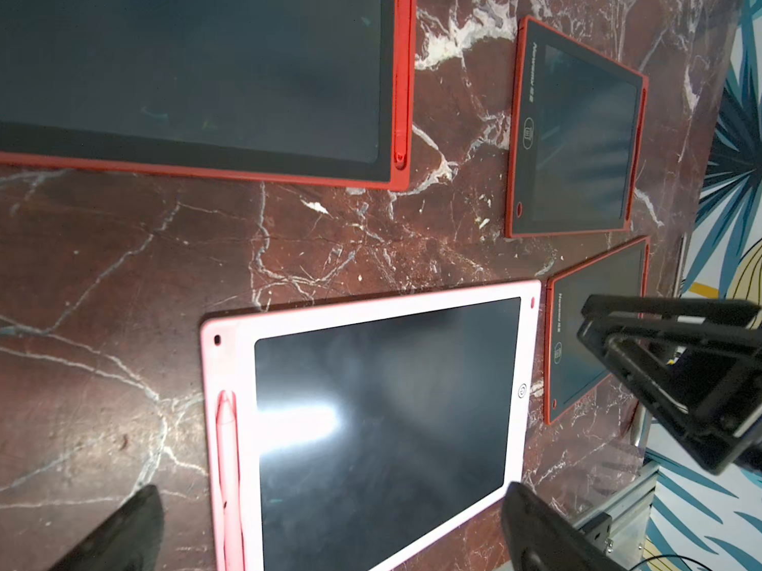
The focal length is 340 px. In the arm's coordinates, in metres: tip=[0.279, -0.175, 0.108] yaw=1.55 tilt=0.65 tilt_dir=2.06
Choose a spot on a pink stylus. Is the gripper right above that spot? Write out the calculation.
Pink stylus: at (225, 403)
Where the gripper would land: (233, 388)
Error right in the image ≈ -0.004 m
Error up in the image ≈ -0.006 m
Image right, in the arm's axes = (cos(yaw), sin(yaw)) = (cos(1.55), sin(1.55)) = (0.021, 1.000)
Image up, in the arm's axes = (-sin(yaw), cos(yaw)) = (-1.000, 0.021)
Move = error right × image right + error up × image up = -0.004 × (0.021, 1.000) + (-0.006) × (-1.000, 0.021) = (0.006, -0.004) m
Target = tip + move = (0.279, -0.175) + (0.006, -0.004) = (0.285, -0.179) m
Length of the move = √(0.006² + (-0.004)²) = 0.007 m
Lined up (within 0.02 m)? 0.007 < 0.02, so yes
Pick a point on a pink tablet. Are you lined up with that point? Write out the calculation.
Pink tablet: at (368, 401)
Where the gripper would land: (233, 388)
Error right in the image ≈ 0.084 m
Error up in the image ≈ -0.026 m
Image right, in the arm's axes = (cos(yaw), sin(yaw)) = (cos(1.55), sin(1.55)) = (0.021, 1.000)
Image up, in the arm's axes = (-sin(yaw), cos(yaw)) = (-1.000, 0.021)
Move = error right × image right + error up × image up = 0.084 × (0.021, 1.000) + (-0.026) × (-1.000, 0.021) = (0.028, 0.083) m
Target = tip + move = (0.279, -0.175) + (0.028, 0.083) = (0.307, -0.092) m
Length of the move = √(0.028² + 0.083²) = 0.088 m
Lined up (within 0.02 m)? 0.088 ≥ 0.02, so no
